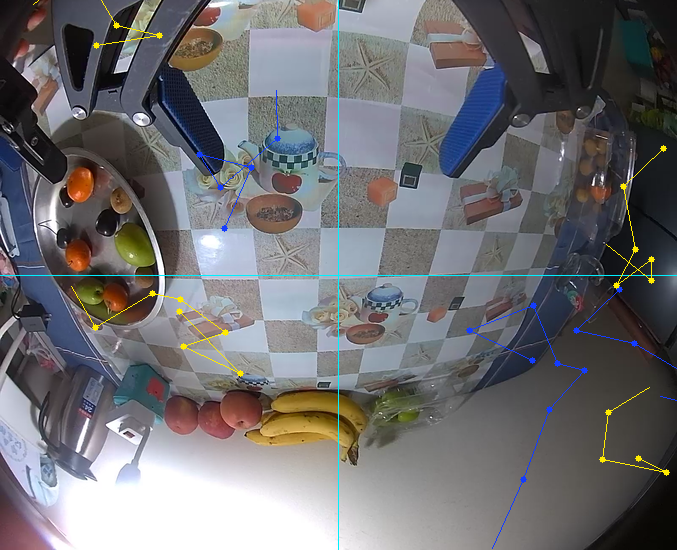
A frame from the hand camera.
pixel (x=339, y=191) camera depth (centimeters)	23.8
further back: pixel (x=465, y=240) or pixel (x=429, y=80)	pixel (x=465, y=240)
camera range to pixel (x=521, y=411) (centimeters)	46.1
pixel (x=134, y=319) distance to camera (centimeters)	25.0
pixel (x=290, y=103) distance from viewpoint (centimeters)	19.1
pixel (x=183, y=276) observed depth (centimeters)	26.1
